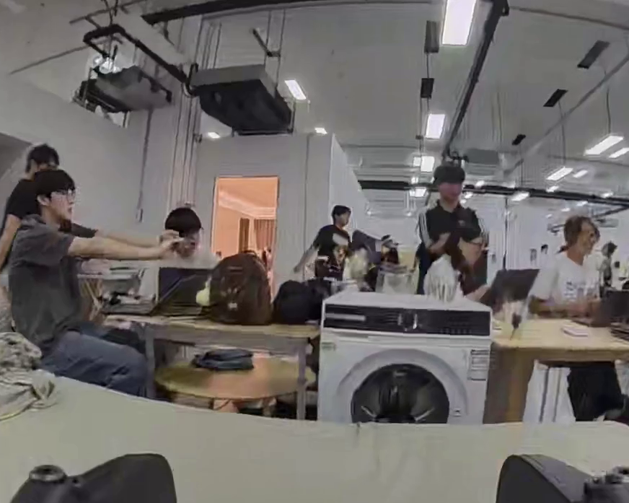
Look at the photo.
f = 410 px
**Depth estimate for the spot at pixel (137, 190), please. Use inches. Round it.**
It's 250 inches away.

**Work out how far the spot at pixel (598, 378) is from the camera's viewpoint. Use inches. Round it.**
65 inches from the camera.

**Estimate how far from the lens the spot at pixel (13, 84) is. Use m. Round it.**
Somewhere near 3.92 metres.

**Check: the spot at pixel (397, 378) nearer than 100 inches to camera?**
Yes.

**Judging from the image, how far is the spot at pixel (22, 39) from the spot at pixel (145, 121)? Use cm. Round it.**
Approximately 266 centimetres.

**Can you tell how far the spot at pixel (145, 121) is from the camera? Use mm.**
Roughly 6304 millimetres from the viewpoint.

